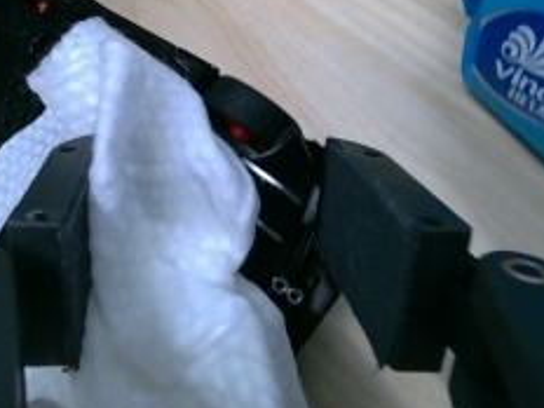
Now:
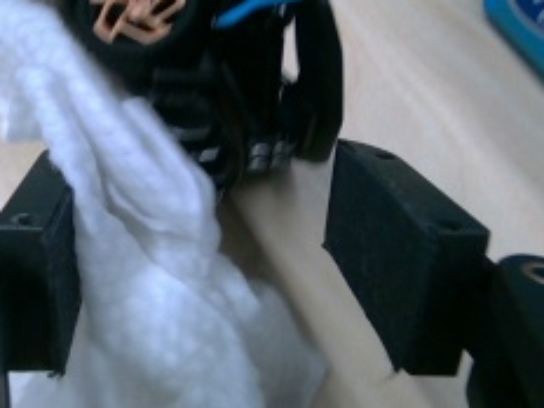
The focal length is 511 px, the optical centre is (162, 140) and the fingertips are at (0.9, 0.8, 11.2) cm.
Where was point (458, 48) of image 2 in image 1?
[437, 126]
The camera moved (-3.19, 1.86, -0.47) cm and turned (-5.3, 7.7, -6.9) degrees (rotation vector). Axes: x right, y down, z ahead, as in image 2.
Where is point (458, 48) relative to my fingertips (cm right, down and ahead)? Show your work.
Same point in image 1: (437, 126)
Lens distortion: small
Without the rotation = (437, 126) rotated by (5.3, -7.7, 6.9) degrees = (357, 108)
Shift in x = 357 - 458 = -101 px
Pixels from centre = 357 - 162 = 195 px
Depth = (focal length · move right - pixels from centre · move ahead) / shift = (511 · (-3.19) - 195 · (-0.47)) / (-101) = (-1630.09 - (-91.65)) / (-101) = -1538.44 / (-101) = 15.2 cm
Right of the camera = (x - centre x) · depth / focal length = (458 - 162) · 15.2 / 511 = 8.8 cm
Down from the camera = (y - centre y) · depth / focal length = (48 - 140) · 15.2 / 511 = -2.7 cm
From the fingertips = (right, down, depth) - fingertips = (8.8, -2.7, 15.2) - (0.9, 0.8, 11.2) = (7.9, -3.5, 4.0) cm
Would the fingertips close on that exact spot? no
